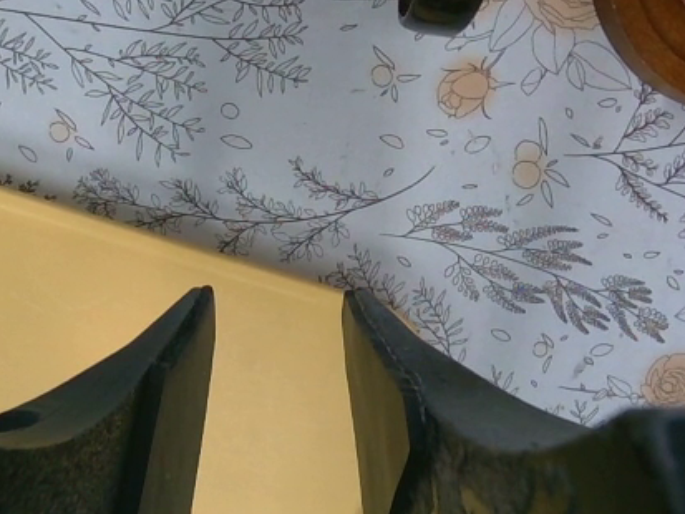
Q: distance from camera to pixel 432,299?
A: It's about 0.249 m away.
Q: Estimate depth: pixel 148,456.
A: 0.080 m.
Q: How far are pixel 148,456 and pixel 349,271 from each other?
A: About 0.167 m.
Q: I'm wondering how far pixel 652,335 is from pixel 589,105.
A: It comes to 0.092 m.
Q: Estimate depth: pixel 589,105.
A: Pixel 589,105 sits about 0.238 m away.
